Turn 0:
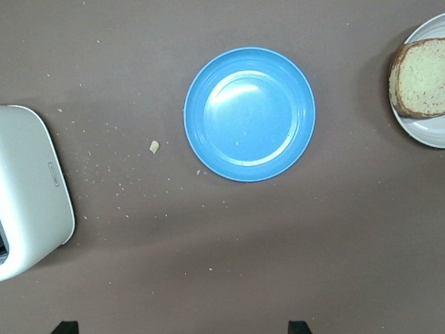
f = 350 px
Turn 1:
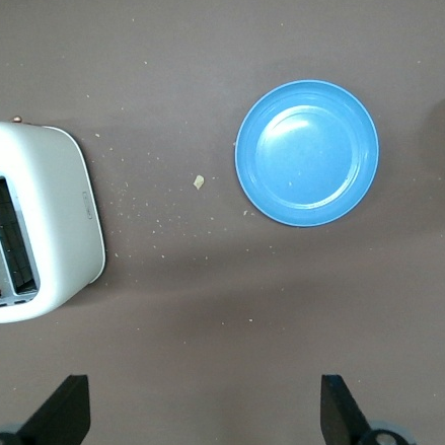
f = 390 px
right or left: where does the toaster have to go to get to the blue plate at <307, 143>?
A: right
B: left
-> A
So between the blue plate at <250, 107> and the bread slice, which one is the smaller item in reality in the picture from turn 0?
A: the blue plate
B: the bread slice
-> B
